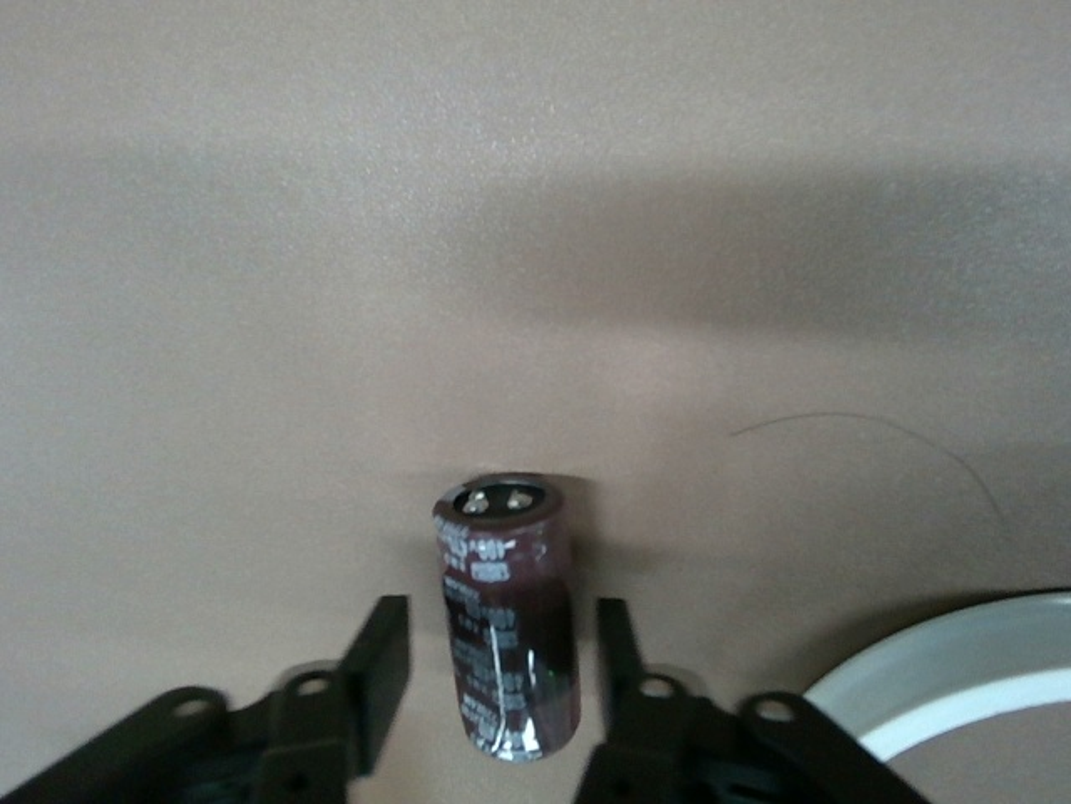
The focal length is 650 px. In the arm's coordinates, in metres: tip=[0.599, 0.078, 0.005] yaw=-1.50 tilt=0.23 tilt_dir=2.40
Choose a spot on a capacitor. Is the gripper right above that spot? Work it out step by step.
Capacitor: pixel (506, 618)
Going straight down, the gripper lands at: (500, 654)
Offset right in the image ≈ 0.006 m
Offset up in the image ≈ 0.023 m
Image right, in the arm's axes = (cos(yaw), sin(yaw)) = (cos(-1.50), sin(-1.50)) = (0.071, -0.997)
Image up, in the arm's axes = (-sin(yaw), cos(yaw)) = (0.997, 0.071)
Move = offset right * image right + offset up * image up = 0.006 * (0.071, -0.997) + 0.023 * (0.997, 0.071) = (0.023, -0.004) m
Goal = tip + move = (0.599, 0.078) + (0.023, -0.004) = (0.622, 0.074) m
Length of the move = sqrt(0.023^2 + (-0.004)^2) = 0.023 m
Lined up (within 0.02 m)? 0.023 >= 0.02, so no
